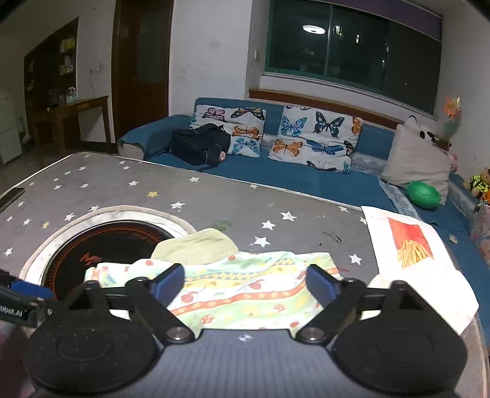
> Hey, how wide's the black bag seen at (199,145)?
About 40.6 centimetres
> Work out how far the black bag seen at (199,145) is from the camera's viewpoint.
About 137.4 centimetres
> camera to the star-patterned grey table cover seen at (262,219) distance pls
About 40.1 centimetres
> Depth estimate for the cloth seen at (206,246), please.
About 31.5 centimetres
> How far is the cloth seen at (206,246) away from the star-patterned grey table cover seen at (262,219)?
About 12.6 centimetres
